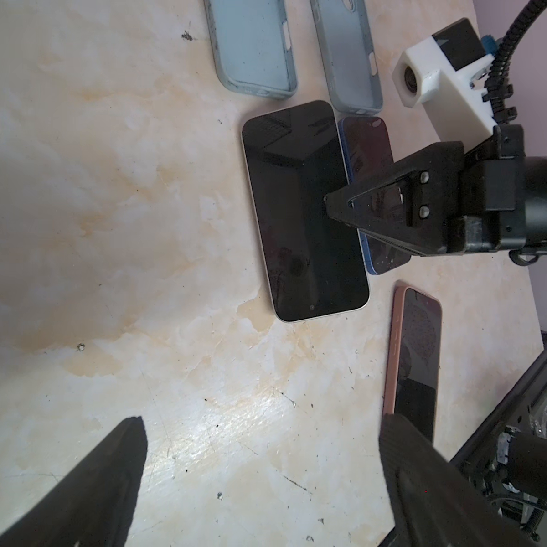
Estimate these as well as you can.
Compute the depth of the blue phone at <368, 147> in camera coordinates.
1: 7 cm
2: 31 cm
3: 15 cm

2

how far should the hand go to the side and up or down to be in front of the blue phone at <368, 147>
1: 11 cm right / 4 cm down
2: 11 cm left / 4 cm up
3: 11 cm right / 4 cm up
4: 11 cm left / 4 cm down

3

